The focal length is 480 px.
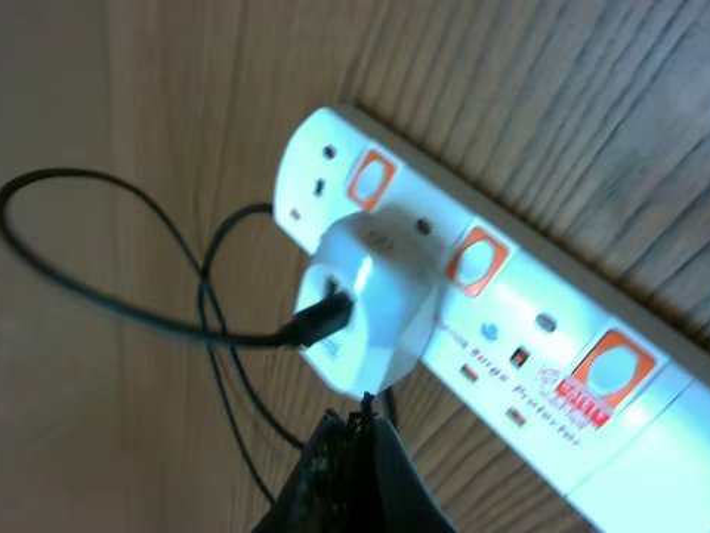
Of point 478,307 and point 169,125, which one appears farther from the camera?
point 169,125

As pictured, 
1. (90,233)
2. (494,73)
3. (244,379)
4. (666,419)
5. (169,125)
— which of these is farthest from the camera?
(90,233)

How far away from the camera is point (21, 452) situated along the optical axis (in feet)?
2.136

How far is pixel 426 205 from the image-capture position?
0.178 meters

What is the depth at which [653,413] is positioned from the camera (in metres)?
0.137

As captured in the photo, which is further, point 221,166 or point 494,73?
point 221,166

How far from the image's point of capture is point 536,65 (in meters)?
0.157

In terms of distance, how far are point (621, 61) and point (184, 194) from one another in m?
0.309

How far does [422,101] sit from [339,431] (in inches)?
5.82

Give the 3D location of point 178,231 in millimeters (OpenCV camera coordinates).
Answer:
(-144, -28, 394)

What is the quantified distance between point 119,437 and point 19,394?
0.778 ft

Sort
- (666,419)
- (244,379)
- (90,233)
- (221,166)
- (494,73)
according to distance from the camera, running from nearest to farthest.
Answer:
(666,419) → (494,73) → (221,166) → (244,379) → (90,233)

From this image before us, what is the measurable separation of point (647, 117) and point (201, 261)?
0.321 metres

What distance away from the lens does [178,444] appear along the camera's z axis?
0.572m

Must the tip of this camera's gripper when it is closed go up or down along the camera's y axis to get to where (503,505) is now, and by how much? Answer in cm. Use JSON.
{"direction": "down", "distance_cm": 8.0}

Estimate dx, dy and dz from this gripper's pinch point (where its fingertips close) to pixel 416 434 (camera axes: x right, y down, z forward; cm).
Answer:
(3.1, 5.6, 16.2)

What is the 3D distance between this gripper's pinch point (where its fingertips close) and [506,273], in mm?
89

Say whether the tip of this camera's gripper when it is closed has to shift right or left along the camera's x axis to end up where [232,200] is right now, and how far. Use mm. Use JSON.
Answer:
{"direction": "left", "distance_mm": 83}

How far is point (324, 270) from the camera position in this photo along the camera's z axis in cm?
16.9

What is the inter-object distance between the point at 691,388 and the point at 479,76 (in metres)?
0.121

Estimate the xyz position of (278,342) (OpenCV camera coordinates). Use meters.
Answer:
(-0.025, 0.025, 0.156)

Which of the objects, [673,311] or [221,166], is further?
[221,166]

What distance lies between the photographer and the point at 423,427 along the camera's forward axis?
0.251 metres

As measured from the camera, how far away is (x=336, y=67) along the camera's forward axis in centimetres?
22.0

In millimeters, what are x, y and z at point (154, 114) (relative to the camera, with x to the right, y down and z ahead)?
(-151, -115, 363)

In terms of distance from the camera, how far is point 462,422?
23.0 cm

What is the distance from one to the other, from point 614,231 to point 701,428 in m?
0.063
